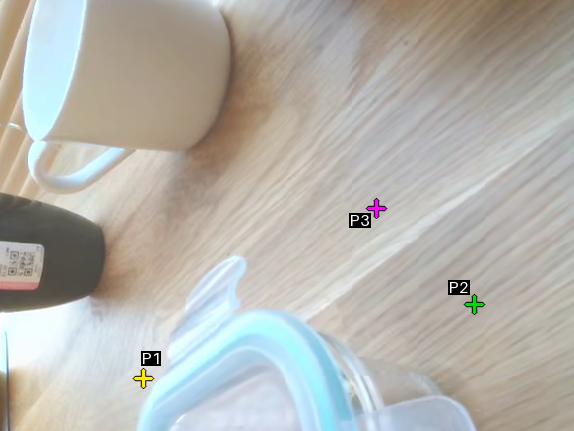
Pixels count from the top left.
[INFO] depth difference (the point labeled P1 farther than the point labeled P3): 0.14m.
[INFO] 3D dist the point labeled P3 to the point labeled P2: 0.06m.
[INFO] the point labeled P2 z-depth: 0.20m.
